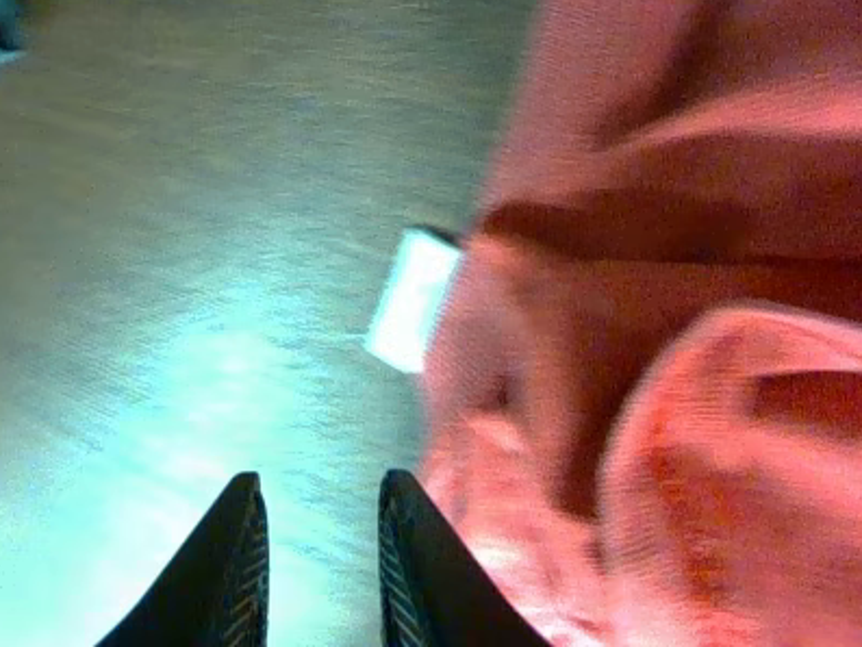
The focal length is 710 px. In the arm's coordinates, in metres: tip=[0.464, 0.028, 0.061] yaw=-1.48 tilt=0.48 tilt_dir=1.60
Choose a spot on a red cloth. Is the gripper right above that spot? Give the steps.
Red cloth: at (715, 198)
Spot straight below the gripper: (471, 307)
Offset right in the picture ≈ 0.039 m
Offset up in the picture ≈ 0.031 m
Picture right, in the arm's axes = (cos(yaw), sin(yaw)) = (cos(-1.48), sin(-1.48)) = (0.091, -0.996)
Picture up, in the arm's axes = (-sin(yaw), cos(yaw)) = (0.996, 0.091)
Move = offset right × picture right + offset up × picture up = 0.039 × (0.091, -0.996) + 0.031 × (0.996, 0.091) = (0.034, -0.036) m
Target = tip + move = (0.464, 0.028) + (0.034, -0.036) = (0.498, -0.008) m
Length of the move = √(0.034² + (-0.036)²) = 0.050 m
Lined up (within 0.02 m)? 0.050 ≥ 0.02, so no
